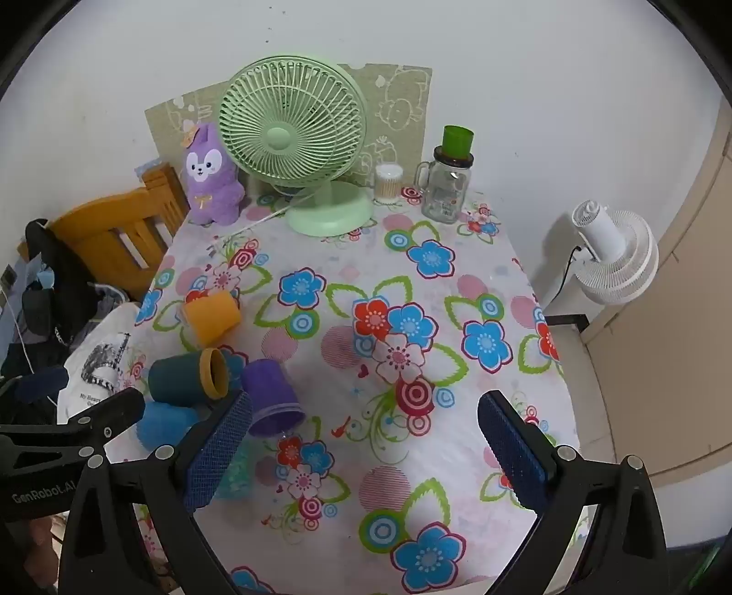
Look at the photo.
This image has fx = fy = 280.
Is distance camera to the surface at (421, 240) smaller than 30cm?
no
In the actual world, the cups at (270, 398) is how far from the surface at (295, 437)?
8cm
More than 16cm between the camera and the cups at (270, 398)?
yes
Depth of the surface at (295, 437) from the viewer?
31cm
If I'm looking through this camera, how far away is the surface at (382, 418)?
33cm
